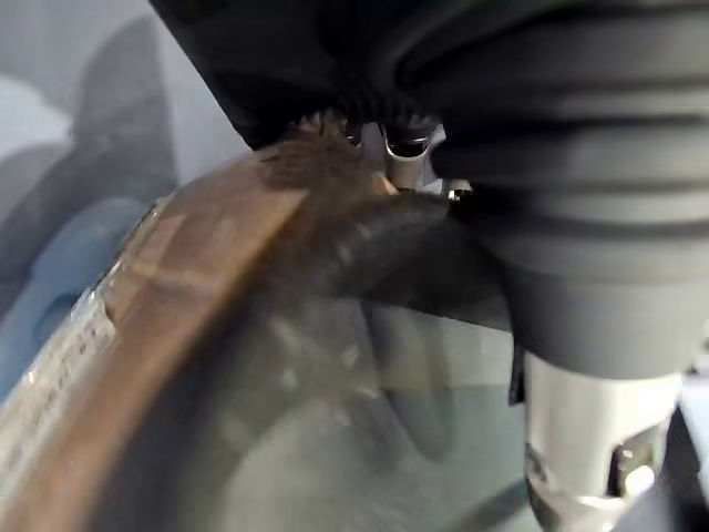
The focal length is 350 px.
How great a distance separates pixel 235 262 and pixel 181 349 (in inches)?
1.27

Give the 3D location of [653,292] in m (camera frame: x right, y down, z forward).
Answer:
(0.046, 0.001, 0.056)

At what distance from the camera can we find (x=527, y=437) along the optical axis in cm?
8.5

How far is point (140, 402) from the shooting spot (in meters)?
0.108

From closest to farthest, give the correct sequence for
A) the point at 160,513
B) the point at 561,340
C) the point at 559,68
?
1. the point at 559,68
2. the point at 561,340
3. the point at 160,513

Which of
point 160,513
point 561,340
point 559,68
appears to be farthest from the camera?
point 160,513

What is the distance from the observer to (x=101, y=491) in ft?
0.335

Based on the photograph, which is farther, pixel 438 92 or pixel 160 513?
pixel 160 513

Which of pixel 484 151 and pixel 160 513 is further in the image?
pixel 160 513

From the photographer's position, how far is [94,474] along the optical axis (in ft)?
0.341

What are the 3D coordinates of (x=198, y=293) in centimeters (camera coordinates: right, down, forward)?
(-5.4, 0.2, 11.4)

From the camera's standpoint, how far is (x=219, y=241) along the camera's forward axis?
0.390 ft

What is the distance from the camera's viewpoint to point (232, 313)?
0.112m

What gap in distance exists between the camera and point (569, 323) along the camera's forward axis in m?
0.063

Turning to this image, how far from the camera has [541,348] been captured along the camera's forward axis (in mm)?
70

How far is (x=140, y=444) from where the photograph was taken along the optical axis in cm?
10.5

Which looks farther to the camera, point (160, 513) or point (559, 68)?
point (160, 513)

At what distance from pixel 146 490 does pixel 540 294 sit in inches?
4.64

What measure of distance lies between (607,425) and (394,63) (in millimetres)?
81

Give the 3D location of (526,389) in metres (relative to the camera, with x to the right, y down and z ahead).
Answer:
(0.038, 0.024, 0.081)

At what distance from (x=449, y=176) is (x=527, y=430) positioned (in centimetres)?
6.3

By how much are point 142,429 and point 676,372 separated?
0.444 ft
